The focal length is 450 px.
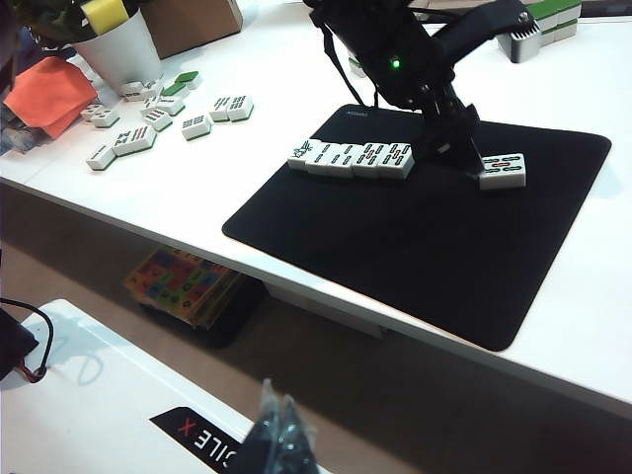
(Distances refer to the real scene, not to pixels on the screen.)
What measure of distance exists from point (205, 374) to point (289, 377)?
0.269 metres

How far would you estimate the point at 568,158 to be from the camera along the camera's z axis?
0.478 metres

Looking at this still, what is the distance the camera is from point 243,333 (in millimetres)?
1409

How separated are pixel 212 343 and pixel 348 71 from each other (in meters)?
0.936

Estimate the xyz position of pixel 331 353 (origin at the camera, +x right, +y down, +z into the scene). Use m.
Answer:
(0.027, 0.333, 1.274)

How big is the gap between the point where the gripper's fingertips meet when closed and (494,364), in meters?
0.320

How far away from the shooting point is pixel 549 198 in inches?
17.61

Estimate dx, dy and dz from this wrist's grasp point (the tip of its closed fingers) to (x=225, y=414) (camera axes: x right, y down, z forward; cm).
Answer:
(-6.9, 10.8, 27.2)

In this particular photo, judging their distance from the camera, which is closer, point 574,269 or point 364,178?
point 574,269

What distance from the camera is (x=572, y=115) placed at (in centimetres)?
52.7

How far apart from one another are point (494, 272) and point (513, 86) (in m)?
0.314

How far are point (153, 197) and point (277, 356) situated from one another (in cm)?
77.7

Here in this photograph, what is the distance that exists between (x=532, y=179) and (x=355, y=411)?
2.775 feet

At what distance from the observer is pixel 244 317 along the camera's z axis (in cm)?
144.1

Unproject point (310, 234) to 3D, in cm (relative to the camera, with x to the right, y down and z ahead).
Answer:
(-1.3, -0.1, 51.5)

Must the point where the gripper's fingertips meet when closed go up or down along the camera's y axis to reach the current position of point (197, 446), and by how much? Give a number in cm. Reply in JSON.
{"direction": "down", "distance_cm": 13.0}

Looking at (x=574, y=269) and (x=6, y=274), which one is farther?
(x=6, y=274)

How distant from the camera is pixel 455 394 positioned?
110.0 centimetres

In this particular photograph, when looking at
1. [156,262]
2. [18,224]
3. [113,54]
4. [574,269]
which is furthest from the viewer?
[18,224]

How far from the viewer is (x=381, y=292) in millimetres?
432

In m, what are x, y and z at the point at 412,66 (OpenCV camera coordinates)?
(0.076, -0.141, 0.377)

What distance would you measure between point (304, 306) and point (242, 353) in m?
0.232

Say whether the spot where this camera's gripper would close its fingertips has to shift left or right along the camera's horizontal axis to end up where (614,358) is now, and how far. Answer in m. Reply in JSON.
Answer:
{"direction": "right", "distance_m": 0.225}

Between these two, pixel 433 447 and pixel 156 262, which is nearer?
pixel 433 447

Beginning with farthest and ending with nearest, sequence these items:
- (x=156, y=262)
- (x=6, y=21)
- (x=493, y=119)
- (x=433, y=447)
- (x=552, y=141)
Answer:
(x=156, y=262), (x=433, y=447), (x=493, y=119), (x=552, y=141), (x=6, y=21)

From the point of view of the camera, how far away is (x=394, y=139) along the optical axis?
1.938 ft

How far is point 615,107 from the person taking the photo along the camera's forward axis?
1.691ft
